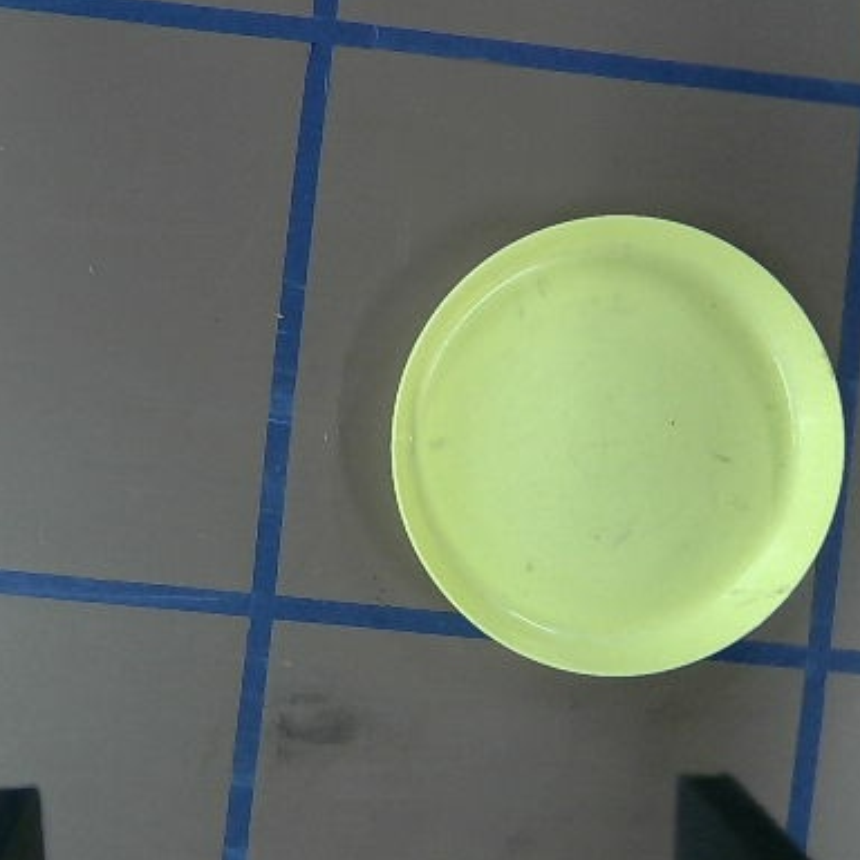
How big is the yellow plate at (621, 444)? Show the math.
Physical size ≈ 18.6 cm
Edges: (617, 216), (617, 677)
Size in the image = 677 − 216 = 461 px
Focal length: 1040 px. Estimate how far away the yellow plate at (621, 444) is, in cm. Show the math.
Depth = focal length × physical size / size in the image = 1040 × 18.6 / 461 = 42.0 cm
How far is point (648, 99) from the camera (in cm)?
42.8
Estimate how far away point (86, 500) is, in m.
0.422
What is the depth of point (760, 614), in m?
0.421
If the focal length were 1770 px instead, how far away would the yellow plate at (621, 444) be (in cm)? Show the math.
Depth = focal length × physical size / size in the image = 1770 × 18.6 / 461 = 71.4 cm
